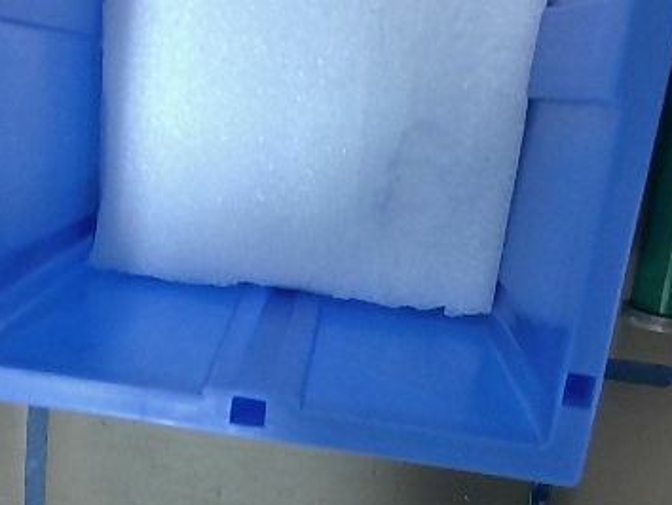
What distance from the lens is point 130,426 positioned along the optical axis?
0.41 meters

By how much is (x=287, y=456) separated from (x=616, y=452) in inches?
5.98

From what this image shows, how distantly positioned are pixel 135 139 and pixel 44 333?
97 millimetres

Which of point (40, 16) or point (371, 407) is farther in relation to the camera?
point (40, 16)

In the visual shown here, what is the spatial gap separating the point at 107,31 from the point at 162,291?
4.06 inches

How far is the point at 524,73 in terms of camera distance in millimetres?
346

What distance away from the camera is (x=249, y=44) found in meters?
0.34

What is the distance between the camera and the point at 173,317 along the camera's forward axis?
32.1 centimetres

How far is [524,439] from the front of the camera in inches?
10.21

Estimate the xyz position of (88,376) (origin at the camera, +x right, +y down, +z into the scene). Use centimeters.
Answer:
(-7.4, 3.7, 25.9)

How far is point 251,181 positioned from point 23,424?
16.7cm

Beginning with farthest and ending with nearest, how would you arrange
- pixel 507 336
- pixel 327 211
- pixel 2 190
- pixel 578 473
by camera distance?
pixel 327 211, pixel 507 336, pixel 2 190, pixel 578 473

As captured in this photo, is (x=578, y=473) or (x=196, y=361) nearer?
(x=578, y=473)

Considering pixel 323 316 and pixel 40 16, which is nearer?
pixel 40 16

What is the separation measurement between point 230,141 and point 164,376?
0.12 meters

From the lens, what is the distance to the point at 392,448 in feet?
0.84

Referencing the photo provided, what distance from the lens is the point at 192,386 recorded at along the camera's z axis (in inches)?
10.27

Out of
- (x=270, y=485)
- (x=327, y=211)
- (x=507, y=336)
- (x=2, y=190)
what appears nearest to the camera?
(x=2, y=190)

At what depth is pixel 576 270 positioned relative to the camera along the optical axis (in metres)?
0.26

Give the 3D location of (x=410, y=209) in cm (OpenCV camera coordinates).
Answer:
(3.0, -1.7, 35.5)

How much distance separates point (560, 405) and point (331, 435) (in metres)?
0.07

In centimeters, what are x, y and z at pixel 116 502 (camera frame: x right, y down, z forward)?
(-10.6, 12.0, 41.4)

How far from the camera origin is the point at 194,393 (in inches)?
10.13
